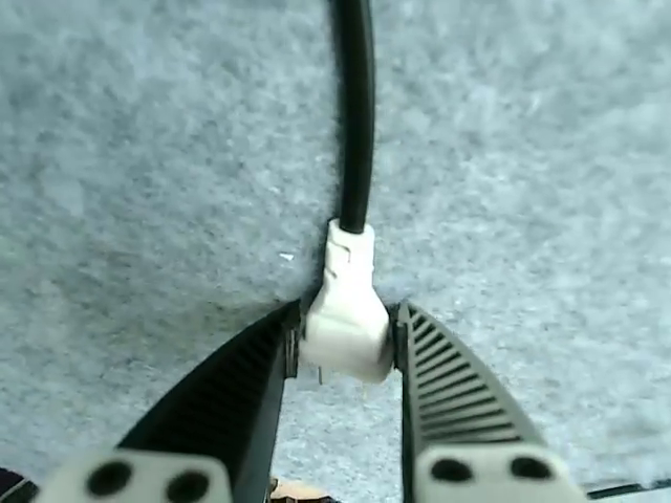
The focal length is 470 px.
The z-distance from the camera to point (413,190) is 79 millimetres.
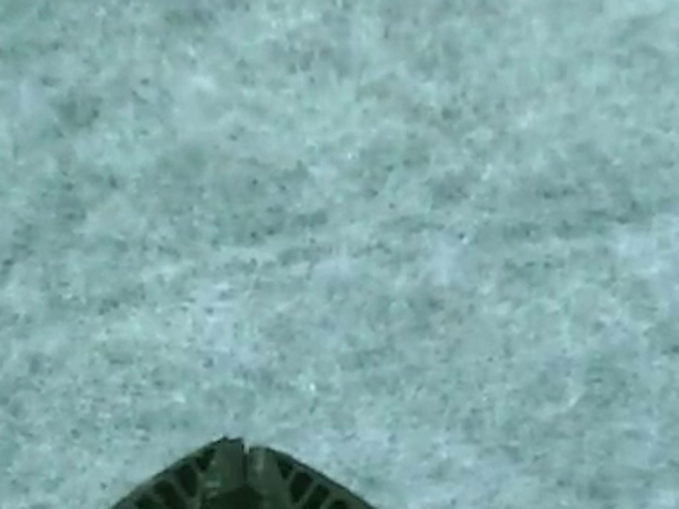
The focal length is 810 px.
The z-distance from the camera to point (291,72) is 140 millimetres.
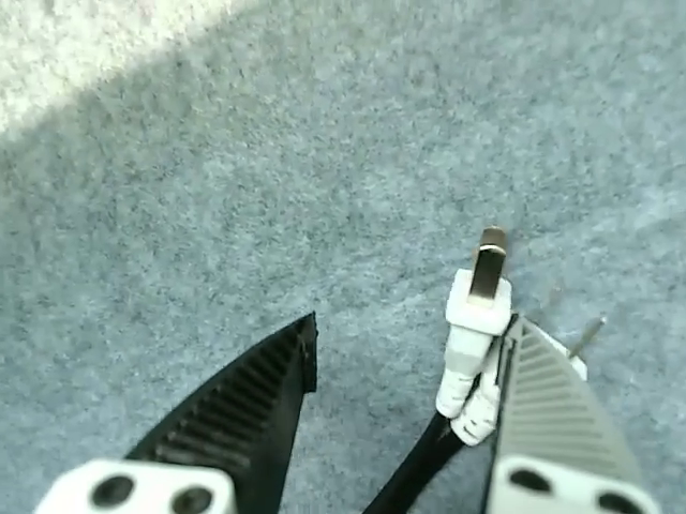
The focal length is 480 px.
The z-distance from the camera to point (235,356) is 150 millimetres.
